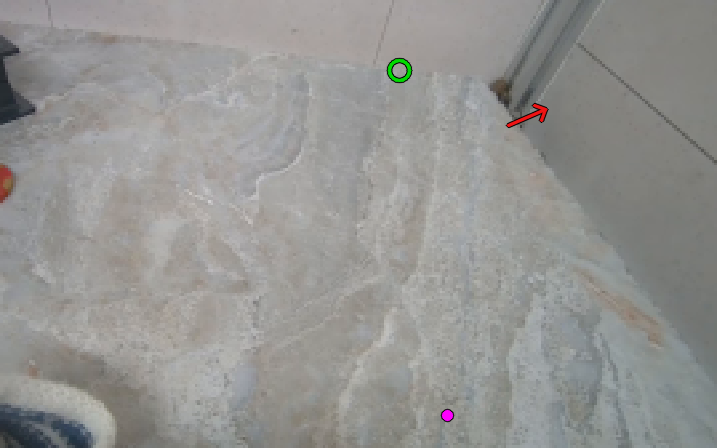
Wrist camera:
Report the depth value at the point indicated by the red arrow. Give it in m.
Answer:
0.487 metres
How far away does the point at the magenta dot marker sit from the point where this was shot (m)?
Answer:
0.196 metres
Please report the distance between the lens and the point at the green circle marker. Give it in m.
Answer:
0.438 metres
